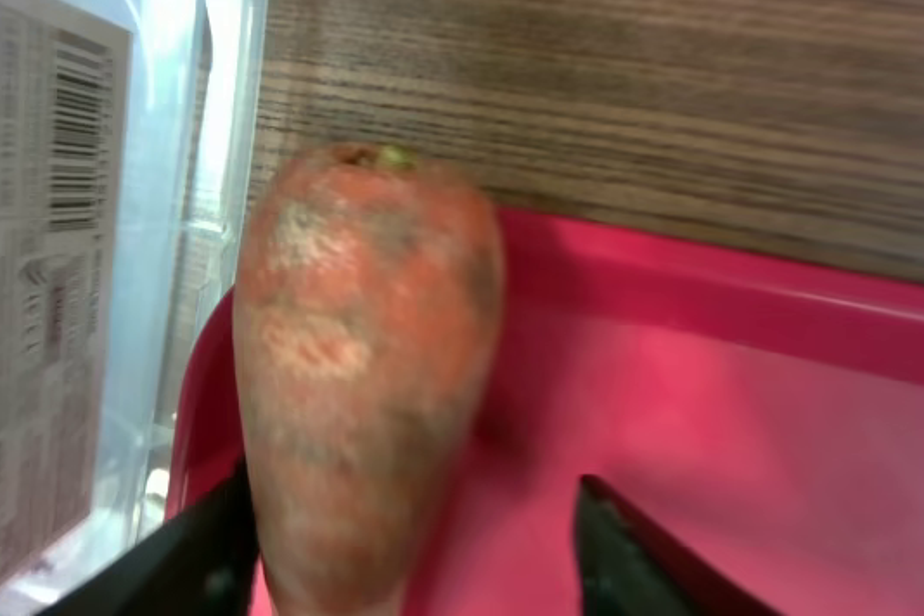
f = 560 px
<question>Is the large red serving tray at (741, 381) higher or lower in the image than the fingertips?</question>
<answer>higher</answer>
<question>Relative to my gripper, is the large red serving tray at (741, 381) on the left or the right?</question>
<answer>right</answer>
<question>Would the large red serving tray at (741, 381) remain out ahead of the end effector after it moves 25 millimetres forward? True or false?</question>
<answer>false</answer>
